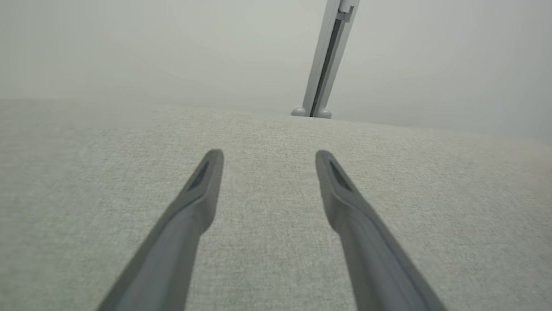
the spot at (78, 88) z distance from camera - 56.9cm.
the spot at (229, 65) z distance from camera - 57.3cm.
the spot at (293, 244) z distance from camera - 18.0cm.
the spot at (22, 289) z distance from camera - 13.5cm.
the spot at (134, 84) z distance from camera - 57.7cm.
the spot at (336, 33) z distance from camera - 57.0cm.
